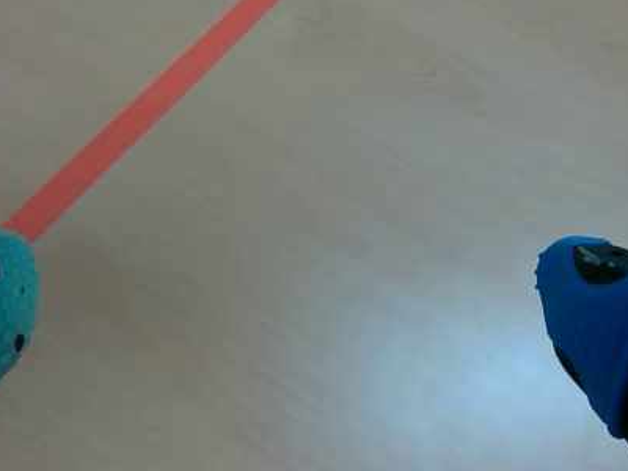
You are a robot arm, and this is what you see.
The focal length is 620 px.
the spot at pixel (591,253) depth value = 3.8 inches
spatial distance the spot at pixel (430,388) to the spot at pixel (330,182) = 5.1 inches
depth of the spot at pixel (273,273) = 12.8 inches
measured depth of the spot at pixel (430,388) = 11.9 inches
the spot at pixel (330,182) observed depth = 14.1 inches
the spot at pixel (372,0) to the spot at pixel (591,253) straight line = 15.1 inches
